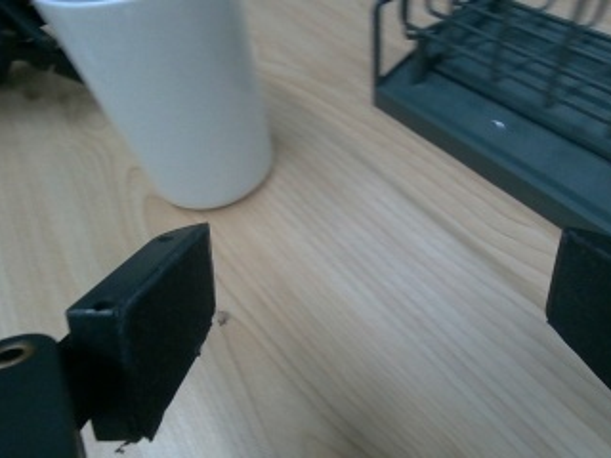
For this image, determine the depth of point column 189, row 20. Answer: Point column 189, row 20 lies at roughly 144mm from the camera.
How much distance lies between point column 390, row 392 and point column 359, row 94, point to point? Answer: The straight-line distance between point column 390, row 392 and point column 359, row 94 is 185mm.
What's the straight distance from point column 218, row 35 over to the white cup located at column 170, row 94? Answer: From point column 218, row 35 to the white cup located at column 170, row 94 it is 28mm.
